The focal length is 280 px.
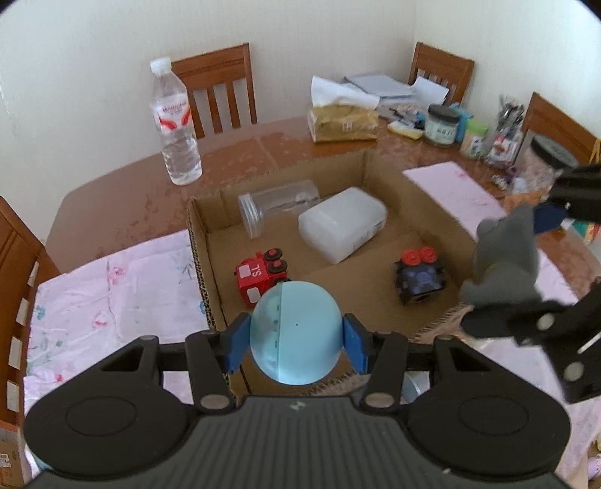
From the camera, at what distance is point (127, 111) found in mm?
915

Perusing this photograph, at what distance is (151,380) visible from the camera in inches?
2.63

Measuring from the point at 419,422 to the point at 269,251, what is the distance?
23.9 cm

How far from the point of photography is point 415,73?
117.9cm

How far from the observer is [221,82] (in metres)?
0.96

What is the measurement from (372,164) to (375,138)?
0.20 metres

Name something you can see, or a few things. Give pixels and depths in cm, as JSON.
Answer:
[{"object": "blue egg", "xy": [296, 333], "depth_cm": 13.1}, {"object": "box", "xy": [210, 297], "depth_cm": 22.8}]

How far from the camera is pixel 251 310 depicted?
0.26m

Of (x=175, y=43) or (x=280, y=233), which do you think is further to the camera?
(x=175, y=43)

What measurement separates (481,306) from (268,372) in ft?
0.36

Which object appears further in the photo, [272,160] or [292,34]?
[292,34]

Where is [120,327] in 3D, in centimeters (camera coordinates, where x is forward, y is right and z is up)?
(26.9, -20.4, -8.5)

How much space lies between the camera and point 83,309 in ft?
0.93

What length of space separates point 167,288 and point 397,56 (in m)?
1.59

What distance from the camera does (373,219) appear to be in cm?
29.9

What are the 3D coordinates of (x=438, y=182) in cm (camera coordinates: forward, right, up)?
(42.1, 23.9, 12.0)

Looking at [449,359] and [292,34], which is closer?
[449,359]

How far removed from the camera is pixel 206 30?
2.678 feet
